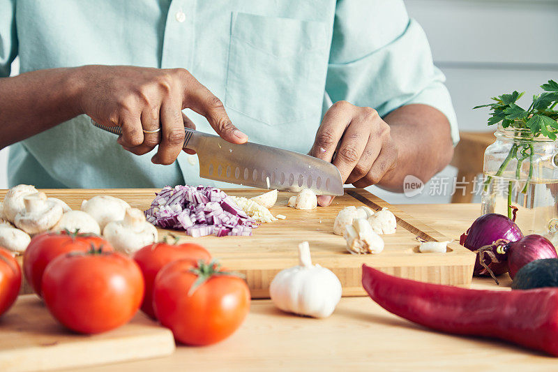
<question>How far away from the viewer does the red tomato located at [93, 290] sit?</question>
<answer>66.8 cm.</answer>
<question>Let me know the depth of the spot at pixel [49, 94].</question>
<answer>114.1 cm.</answer>
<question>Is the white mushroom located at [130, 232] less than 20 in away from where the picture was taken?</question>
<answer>No.</answer>
